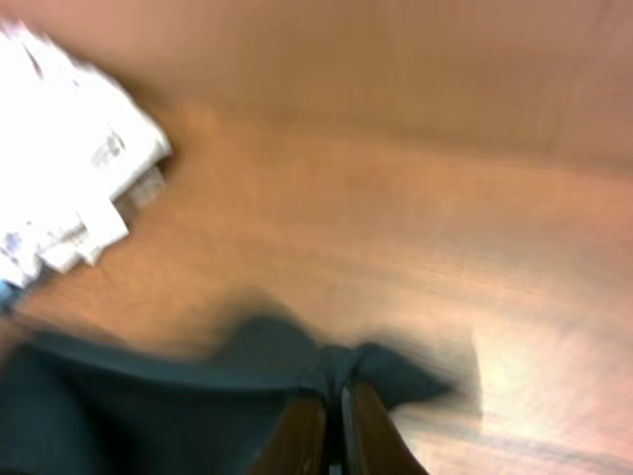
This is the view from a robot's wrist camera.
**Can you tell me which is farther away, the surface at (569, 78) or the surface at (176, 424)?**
The surface at (176, 424).

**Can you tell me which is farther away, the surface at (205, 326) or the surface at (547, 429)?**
The surface at (205, 326).

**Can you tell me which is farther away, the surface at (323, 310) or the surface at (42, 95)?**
The surface at (42, 95).

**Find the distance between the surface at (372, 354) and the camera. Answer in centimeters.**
38.7 cm.

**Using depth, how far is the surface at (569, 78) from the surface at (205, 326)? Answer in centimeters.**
39.9 cm.

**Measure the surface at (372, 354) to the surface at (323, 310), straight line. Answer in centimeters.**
6.4 cm.

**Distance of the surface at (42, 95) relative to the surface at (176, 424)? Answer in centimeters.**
41.7 cm.

